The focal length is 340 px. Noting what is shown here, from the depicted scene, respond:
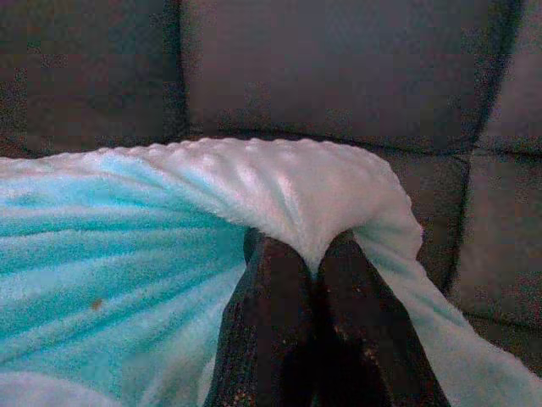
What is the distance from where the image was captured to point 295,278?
6.8cm

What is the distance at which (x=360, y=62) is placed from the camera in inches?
18.66

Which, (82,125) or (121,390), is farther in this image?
(82,125)

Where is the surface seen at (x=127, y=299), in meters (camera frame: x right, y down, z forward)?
(-0.039, 0.027, 0.092)

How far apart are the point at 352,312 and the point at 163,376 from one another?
50 mm

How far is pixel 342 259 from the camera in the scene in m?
0.072

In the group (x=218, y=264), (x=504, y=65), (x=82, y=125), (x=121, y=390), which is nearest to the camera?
(x=121, y=390)

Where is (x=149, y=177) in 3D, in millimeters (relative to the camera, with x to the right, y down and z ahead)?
(-35, -6, 99)

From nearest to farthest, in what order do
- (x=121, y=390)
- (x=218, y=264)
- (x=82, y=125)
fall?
(x=121, y=390) < (x=218, y=264) < (x=82, y=125)

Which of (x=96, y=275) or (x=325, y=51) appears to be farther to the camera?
(x=325, y=51)

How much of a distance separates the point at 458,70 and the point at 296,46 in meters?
0.220

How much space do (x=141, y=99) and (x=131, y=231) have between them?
566 mm

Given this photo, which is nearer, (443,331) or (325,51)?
(443,331)

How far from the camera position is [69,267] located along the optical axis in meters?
0.092

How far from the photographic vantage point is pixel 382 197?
0.110 metres

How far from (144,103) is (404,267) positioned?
1.934ft

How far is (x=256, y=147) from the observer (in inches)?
4.27

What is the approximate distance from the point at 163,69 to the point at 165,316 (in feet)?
1.873

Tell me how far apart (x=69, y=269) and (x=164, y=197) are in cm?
3.1

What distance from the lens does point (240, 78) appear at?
0.534 metres

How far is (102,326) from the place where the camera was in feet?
0.284

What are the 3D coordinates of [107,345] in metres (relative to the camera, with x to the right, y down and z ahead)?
(-0.040, 0.036, 0.084)

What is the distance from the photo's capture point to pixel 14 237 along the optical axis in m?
0.093
